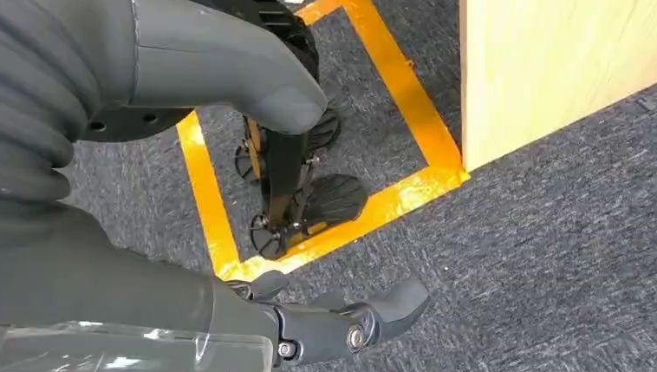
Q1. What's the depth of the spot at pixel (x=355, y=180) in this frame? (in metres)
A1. 0.721 metres

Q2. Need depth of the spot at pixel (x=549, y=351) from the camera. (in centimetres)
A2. 54.3 centimetres

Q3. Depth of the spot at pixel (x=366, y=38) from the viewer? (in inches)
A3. 33.6 inches

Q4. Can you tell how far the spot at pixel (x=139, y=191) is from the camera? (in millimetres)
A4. 925 millimetres

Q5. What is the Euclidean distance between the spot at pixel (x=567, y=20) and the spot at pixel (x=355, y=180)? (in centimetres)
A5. 41.5 centimetres

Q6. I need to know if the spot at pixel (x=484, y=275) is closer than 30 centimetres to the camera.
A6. nope

